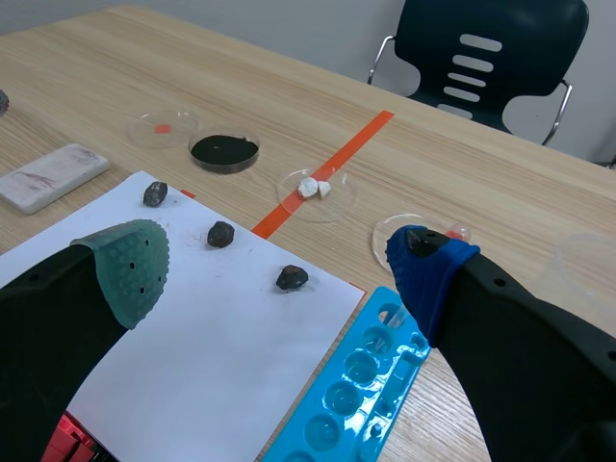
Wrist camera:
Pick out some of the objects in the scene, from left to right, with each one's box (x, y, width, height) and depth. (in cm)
1. white paper sheet: [0, 172, 363, 290], 31.5 cm
2. white rectangular block: [0, 143, 110, 72], 39.2 cm
3. clear petri dish: [128, 110, 71, 38], 51.1 cm
4. dark rock: [143, 181, 24, 26], 39.8 cm
5. petri dish with black powder: [188, 127, 72, 47], 48.3 cm
6. dark rock: [207, 221, 28, 27], 36.9 cm
7. dark rock: [276, 265, 33, 25], 34.1 cm
8. clear petri dish: [277, 169, 79, 53], 43.8 cm
9. white stone: [297, 177, 22, 22], 43.0 cm
10. white stone: [318, 181, 13, 18], 43.4 cm
11. black chair: [368, 0, 221, 145], 106.7 cm
12. clear petri dish: [372, 213, 99, 59], 41.2 cm
13. clear plastic cup: [529, 233, 87, 104], 38.6 cm

